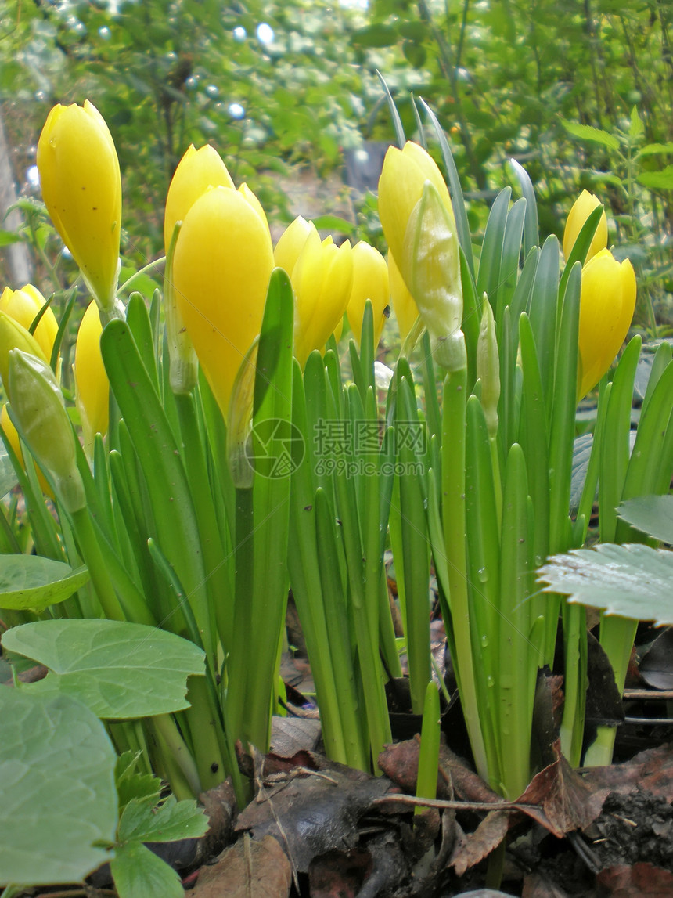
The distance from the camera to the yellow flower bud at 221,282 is 17.7 cm.
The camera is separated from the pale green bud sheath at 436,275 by 18.7 cm.
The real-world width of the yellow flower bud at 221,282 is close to 1.8 cm.
